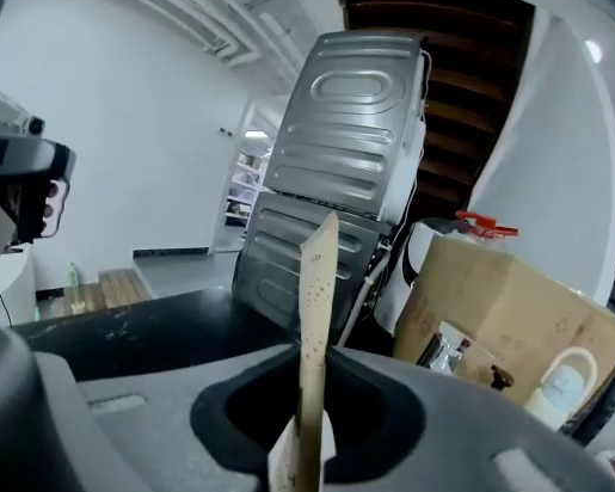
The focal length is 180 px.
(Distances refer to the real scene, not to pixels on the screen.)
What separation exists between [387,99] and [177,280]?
1.873m

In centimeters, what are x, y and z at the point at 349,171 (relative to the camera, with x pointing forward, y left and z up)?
(56.0, -13.5, 24.5)

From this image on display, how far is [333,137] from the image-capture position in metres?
0.577

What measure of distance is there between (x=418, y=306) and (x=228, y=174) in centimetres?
235.2

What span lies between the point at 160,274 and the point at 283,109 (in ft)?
8.907

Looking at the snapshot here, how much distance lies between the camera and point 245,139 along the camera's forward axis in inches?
82.63

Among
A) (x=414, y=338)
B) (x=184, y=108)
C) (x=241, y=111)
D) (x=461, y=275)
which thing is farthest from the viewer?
(x=241, y=111)

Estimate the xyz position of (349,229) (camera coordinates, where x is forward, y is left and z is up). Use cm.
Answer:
(56.6, -13.3, 5.2)

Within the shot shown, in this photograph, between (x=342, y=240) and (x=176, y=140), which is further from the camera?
(x=176, y=140)

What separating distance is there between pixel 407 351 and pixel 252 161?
505.9 centimetres

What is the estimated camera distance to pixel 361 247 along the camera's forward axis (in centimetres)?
55.4

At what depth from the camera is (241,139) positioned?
81.10 inches

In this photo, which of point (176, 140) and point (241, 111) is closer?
point (176, 140)

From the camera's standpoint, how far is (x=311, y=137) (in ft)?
2.008

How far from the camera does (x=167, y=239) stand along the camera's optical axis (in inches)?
66.52

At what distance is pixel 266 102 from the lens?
2121 millimetres

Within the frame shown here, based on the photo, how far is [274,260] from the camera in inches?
27.08
